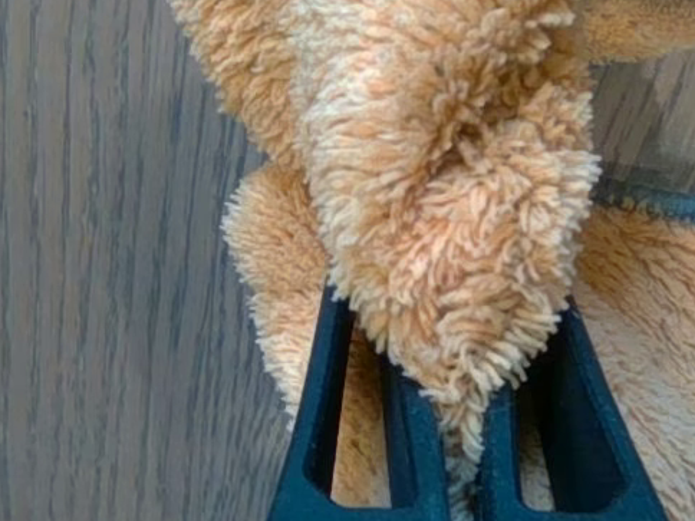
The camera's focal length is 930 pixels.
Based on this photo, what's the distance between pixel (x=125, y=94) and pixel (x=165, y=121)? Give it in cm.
1.2 cm.
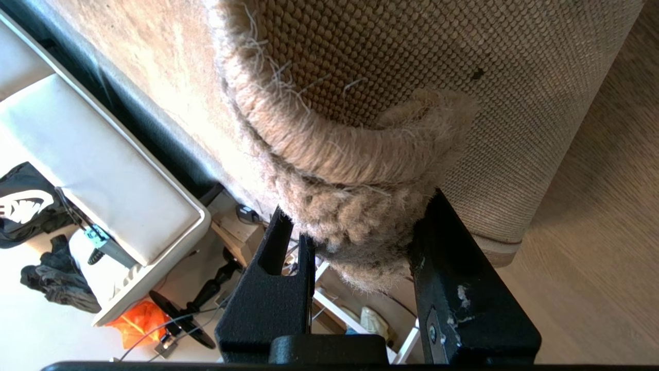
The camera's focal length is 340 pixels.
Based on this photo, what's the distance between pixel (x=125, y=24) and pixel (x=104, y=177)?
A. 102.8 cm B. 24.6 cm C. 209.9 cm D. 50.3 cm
D
